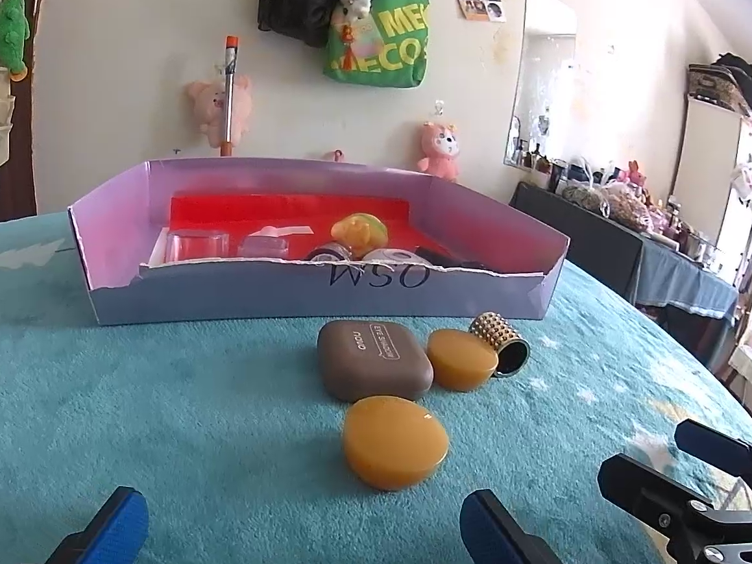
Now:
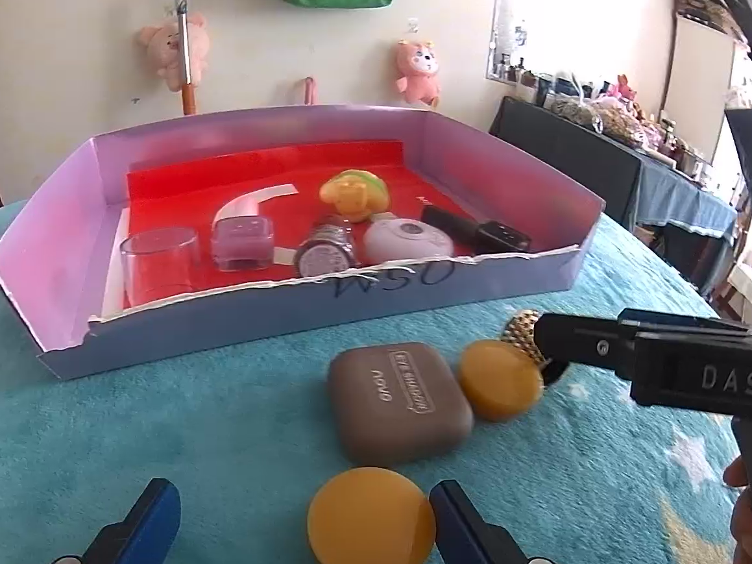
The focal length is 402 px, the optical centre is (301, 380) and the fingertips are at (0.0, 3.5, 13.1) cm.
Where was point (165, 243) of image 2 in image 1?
[204, 233]
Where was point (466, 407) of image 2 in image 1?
[429, 366]
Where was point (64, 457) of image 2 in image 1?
[91, 372]
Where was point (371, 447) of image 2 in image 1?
[346, 378]
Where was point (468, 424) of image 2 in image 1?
[429, 377]
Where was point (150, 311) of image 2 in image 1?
[189, 265]
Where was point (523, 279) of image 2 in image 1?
[494, 299]
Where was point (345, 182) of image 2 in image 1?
[353, 221]
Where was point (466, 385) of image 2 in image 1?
[431, 352]
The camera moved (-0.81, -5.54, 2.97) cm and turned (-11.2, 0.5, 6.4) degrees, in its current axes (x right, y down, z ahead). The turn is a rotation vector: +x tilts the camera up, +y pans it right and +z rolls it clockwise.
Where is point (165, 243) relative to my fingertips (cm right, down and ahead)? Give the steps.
Match in image 1: (204, 233)
Lens distortion: noticeable, but triangulation still works here
Without the rotation = (204, 233) rotated by (11.2, -0.5, -6.4) degrees = (169, 149)
Shift in y = 149 - 243 = -94 px
Pixels from centre = 149 - 380 = -231 px
Depth = (focal length * move down - pixels from centre * move ahead) / shift = (402 * (-5.54) - (-231) * 2.97) / (-94) = (-2227.08 - (-686.07)) / (-94) = -1541.01 / (-94) = 16.4 cm
Right of the camera ~ -6.0 cm
Down from the camera ~ -6.1 cm
From the fingertips = (right, down, depth) - fingertips = (-6.0, -6.1, 16.4) - (0.0, 3.5, 13.1) = (-6.0, -9.6, 3.3) cm
Between the fingers? no
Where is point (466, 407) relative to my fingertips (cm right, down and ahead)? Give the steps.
Match in image 1: (429, 366)
Lens distortion: small
Without the rotation = (429, 366) rotated by (11.2, -0.5, -6.4) degrees = (422, 271)
Shift in y = 271 - 407 = -136 px
Pixels from centre = 271 - 380 = -109 px
Depth = (focal length * move down - pixels from centre * move ahead) / shift = (402 * (-5.54) - (-109) * 2.97) / (-136) = (-2227.08 - (-323.73)) / (-136) = -1903.35 / (-136) = 14.0 cm
Right of the camera ~ 6.1 cm
Down from the camera ~ 1.0 cm
From the fingertips = (right, down, depth) - fingertips = (6.1, 1.0, 14.0) - (0.0, 3.5, 13.1) = (6.1, -2.5, 0.9) cm
Between the fingers? no
